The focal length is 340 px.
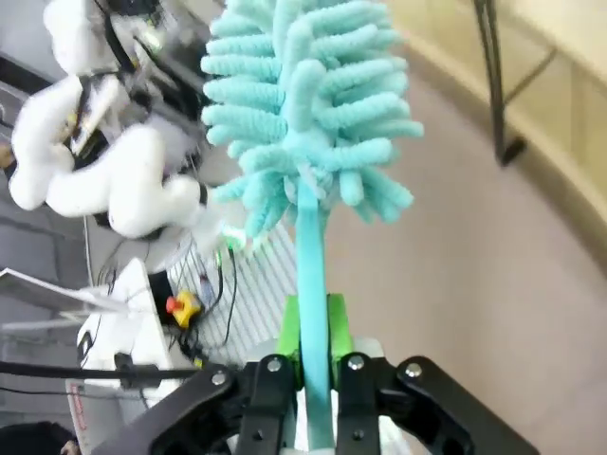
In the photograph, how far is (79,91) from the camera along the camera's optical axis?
631 millimetres

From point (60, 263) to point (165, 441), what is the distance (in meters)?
4.04

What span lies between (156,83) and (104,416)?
1922mm

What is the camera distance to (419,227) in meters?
0.56

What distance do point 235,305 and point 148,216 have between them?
0.36m

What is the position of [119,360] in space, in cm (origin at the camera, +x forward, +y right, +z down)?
(92.8, -57.7, 40.0)

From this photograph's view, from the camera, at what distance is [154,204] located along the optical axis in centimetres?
68.7

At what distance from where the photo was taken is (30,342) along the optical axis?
2.09m

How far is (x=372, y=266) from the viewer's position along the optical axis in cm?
59.3

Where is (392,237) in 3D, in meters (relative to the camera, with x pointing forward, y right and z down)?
(0.586, 0.156, 0.006)

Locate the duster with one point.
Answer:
(303, 123)

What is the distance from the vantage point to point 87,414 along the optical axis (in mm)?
775

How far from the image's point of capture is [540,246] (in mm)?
445

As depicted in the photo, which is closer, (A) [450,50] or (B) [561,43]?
(B) [561,43]

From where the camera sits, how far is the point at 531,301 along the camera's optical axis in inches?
17.10

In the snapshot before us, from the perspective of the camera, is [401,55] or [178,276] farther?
[178,276]

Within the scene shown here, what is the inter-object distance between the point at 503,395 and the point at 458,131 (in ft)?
1.49

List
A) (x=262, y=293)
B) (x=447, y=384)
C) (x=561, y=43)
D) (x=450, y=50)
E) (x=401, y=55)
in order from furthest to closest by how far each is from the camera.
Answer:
(x=262, y=293) > (x=401, y=55) > (x=450, y=50) > (x=561, y=43) > (x=447, y=384)
